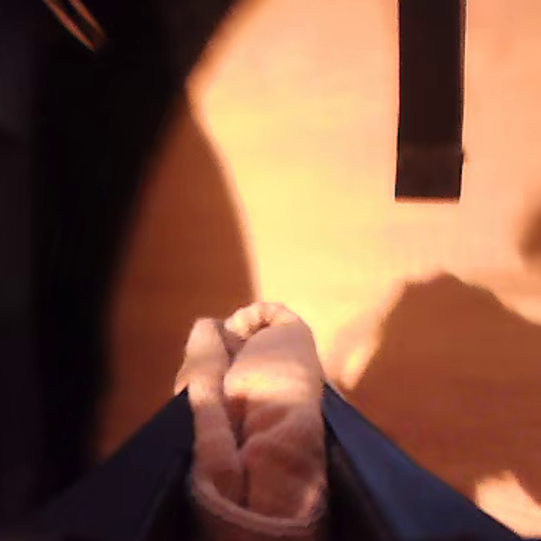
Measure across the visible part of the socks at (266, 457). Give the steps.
True size ≈ 2.0 cm
Opposite edges: (192, 461), (325, 455)
Size in pixels = √((325 - 192)² + (461 - 455)²) = 133 px
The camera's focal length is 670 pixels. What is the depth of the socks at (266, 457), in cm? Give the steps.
Depth = focal length × true size / size in pixels = 670 × 2.0 / 133 = 10.1 cm
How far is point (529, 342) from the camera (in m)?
0.273
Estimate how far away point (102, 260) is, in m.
0.317
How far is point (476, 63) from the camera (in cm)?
30.0
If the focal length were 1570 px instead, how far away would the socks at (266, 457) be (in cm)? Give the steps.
Depth = focal length × true size / size in pixels = 1570 × 2.0 / 133 = 23.6 cm
